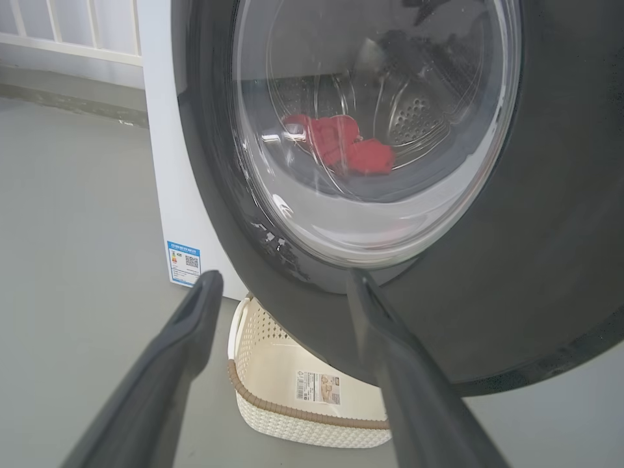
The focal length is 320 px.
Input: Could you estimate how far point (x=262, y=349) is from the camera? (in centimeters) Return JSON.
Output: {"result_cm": 57.3}
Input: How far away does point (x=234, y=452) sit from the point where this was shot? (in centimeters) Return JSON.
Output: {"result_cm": 44.6}
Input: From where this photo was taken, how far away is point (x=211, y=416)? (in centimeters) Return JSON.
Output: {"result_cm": 47.6}
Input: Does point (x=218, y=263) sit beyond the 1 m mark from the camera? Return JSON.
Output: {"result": false}
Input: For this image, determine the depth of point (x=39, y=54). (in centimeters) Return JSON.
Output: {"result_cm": 102.7}
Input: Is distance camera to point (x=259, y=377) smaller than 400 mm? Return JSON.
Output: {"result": false}
